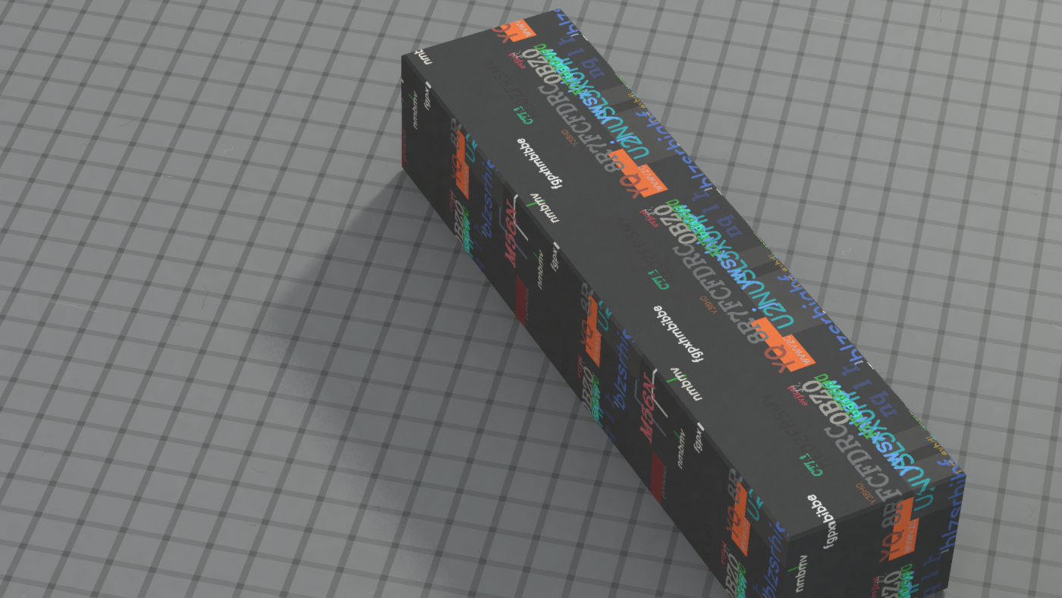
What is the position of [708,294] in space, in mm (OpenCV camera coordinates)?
(44, -1, 779)

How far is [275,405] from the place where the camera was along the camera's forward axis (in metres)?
0.804

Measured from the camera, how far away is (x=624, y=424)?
78.5cm

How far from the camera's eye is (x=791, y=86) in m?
0.907

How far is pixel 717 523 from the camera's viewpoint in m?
0.752

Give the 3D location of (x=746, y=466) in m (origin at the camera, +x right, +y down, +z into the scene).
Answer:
(0.050, 0.039, 0.735)

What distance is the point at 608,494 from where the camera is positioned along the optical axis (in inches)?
30.84

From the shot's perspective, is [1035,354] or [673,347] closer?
[673,347]

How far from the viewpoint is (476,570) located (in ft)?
2.504

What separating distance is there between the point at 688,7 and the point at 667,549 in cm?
22.1

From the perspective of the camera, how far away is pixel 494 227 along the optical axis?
0.824 meters

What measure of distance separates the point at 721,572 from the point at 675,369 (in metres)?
0.050

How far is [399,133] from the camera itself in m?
0.887

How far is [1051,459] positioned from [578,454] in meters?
0.120

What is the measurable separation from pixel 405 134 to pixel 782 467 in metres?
0.181

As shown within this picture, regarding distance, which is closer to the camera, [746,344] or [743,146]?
[746,344]
